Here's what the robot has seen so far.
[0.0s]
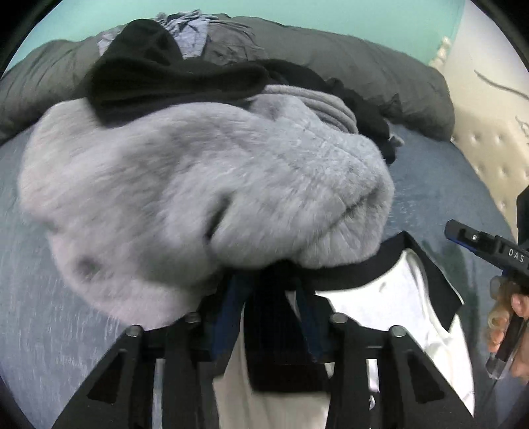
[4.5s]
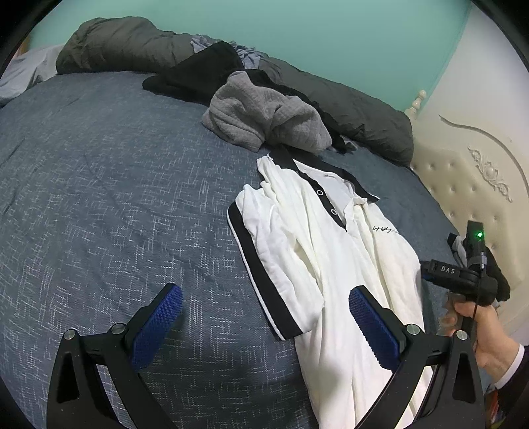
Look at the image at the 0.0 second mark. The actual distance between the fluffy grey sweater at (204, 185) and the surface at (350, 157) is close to 7 cm.
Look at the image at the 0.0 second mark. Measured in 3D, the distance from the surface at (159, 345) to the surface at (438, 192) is 51 cm.
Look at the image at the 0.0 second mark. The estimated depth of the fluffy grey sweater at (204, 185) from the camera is 9 cm.
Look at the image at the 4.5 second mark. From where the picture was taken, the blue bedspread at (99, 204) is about 17 cm away.
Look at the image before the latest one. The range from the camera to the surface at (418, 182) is 33 cm.
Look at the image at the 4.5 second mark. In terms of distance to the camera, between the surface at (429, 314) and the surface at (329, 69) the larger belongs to the surface at (329, 69).
